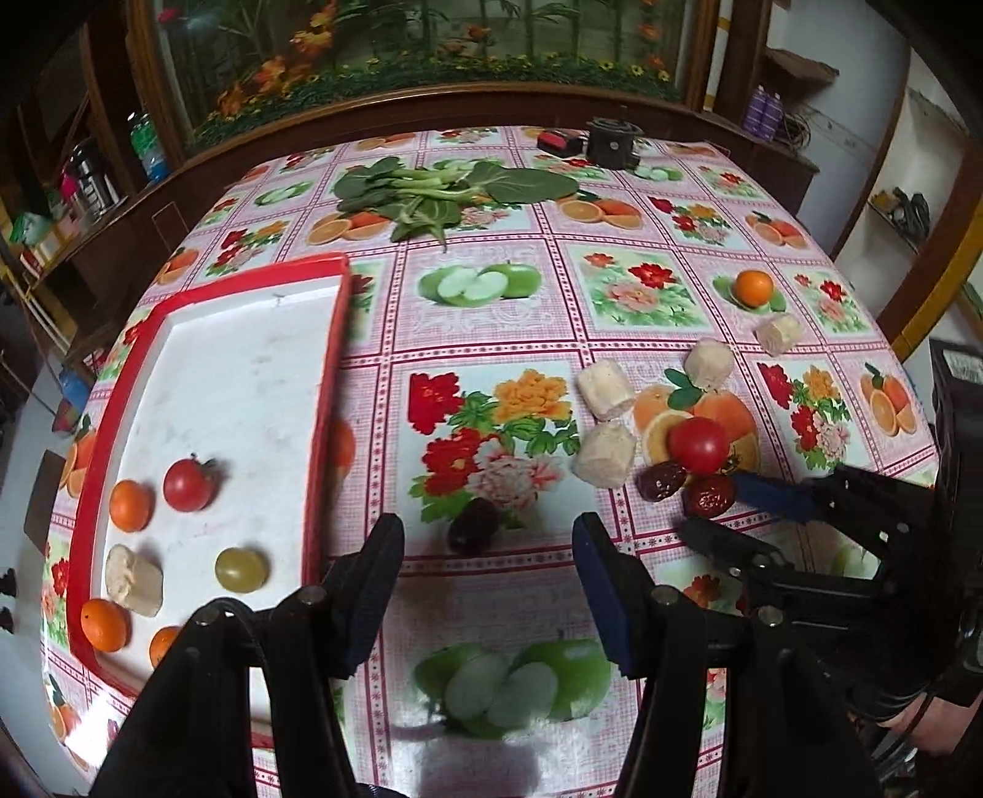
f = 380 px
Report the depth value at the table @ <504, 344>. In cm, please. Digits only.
22.6
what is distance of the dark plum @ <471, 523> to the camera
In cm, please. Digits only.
15.8
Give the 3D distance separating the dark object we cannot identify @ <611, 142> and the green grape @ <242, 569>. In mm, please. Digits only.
533
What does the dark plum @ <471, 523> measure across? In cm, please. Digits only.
1.9
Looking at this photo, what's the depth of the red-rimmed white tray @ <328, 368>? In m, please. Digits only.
0.185
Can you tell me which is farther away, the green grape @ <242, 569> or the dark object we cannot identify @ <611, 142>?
dark object we cannot identify
